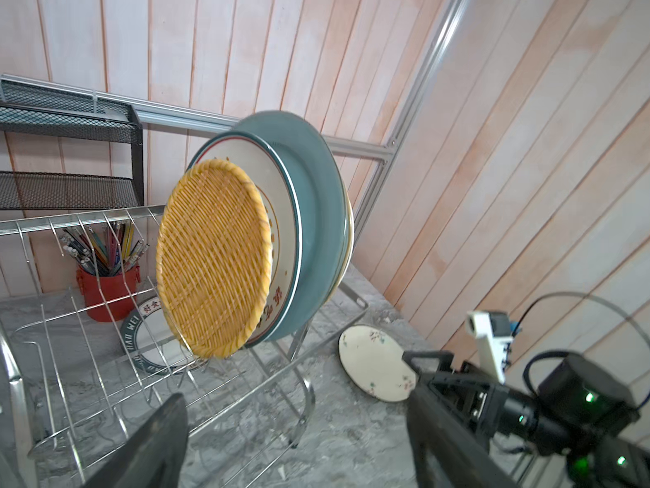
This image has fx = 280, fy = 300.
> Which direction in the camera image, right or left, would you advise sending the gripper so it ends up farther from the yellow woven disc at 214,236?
Right.
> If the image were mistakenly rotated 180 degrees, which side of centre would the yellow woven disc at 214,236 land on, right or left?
Right.
